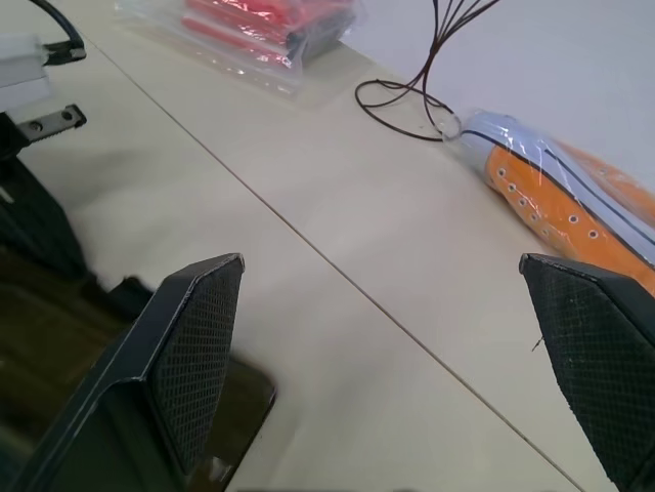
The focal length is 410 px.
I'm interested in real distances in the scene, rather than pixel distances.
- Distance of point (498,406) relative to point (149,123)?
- 0.389 meters
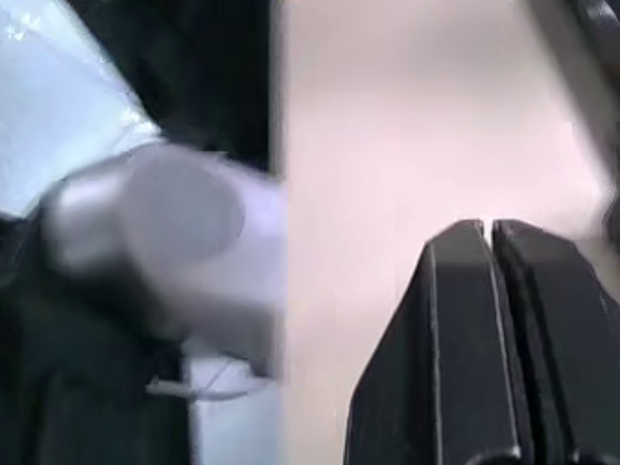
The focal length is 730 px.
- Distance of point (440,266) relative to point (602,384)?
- 0.021 meters
